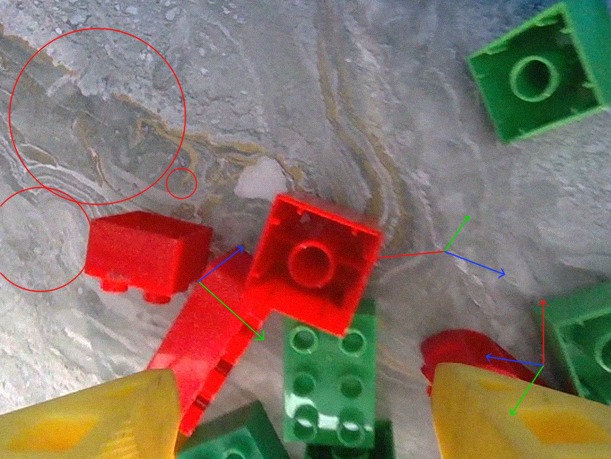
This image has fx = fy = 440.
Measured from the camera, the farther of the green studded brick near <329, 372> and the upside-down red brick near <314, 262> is the green studded brick.
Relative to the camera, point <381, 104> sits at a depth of 156 mm.
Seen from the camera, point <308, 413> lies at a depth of 151 mm.
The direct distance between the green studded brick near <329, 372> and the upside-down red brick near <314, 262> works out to 45 mm.
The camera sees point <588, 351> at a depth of 138 mm.
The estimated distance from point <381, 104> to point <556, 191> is 68 mm.
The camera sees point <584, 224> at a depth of 152 mm.
